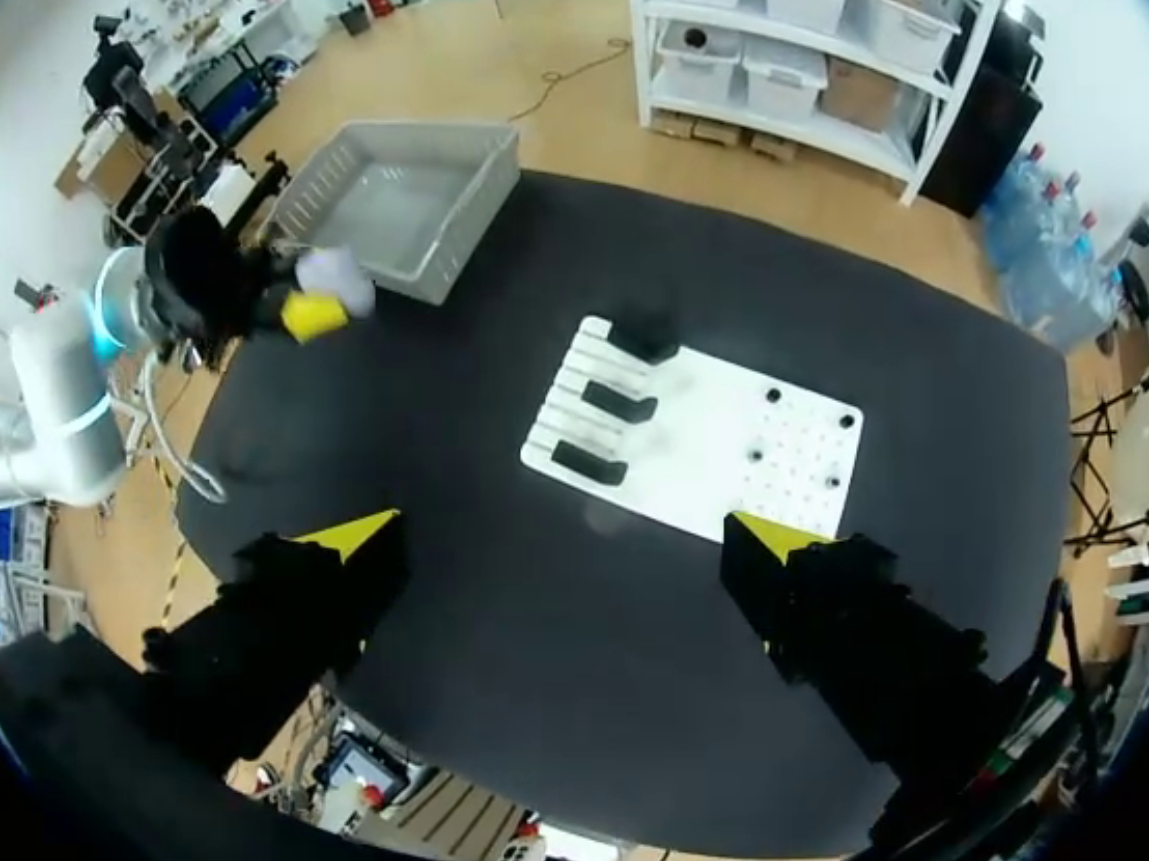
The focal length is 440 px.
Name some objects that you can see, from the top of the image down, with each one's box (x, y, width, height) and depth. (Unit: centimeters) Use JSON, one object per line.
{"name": "white storage bin", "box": [660, 23, 82, 81], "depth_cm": 129.9}
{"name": "white storage bin", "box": [742, 37, 86, 83], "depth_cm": 116.2}
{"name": "cardboard box", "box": [821, 58, 79, 73], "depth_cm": 115.3}
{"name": "white metal shelf", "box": [649, 68, 266, 112], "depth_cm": 128.8}
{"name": "gray plastic bin", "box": [272, 120, 249, 185], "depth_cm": 56.0}
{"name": "white plastic board", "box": [521, 315, 344, 226], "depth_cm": 37.2}
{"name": "black plastic part", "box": [606, 315, 74, 50], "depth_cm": 38.7}
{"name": "black plastic part", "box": [583, 380, 74, 45], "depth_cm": 37.7}
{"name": "black plastic part", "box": [552, 440, 76, 45], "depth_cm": 36.1}

